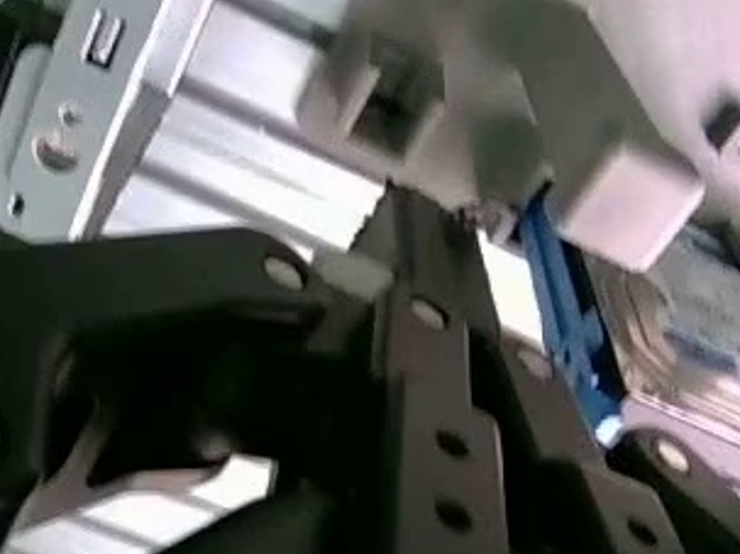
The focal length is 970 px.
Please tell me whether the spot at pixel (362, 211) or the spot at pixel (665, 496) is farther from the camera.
the spot at pixel (362, 211)
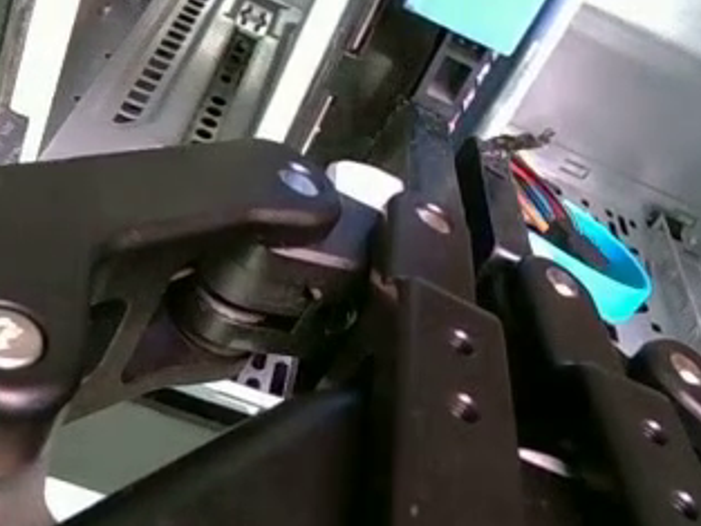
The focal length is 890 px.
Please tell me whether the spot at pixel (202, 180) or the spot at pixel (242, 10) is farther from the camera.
the spot at pixel (242, 10)
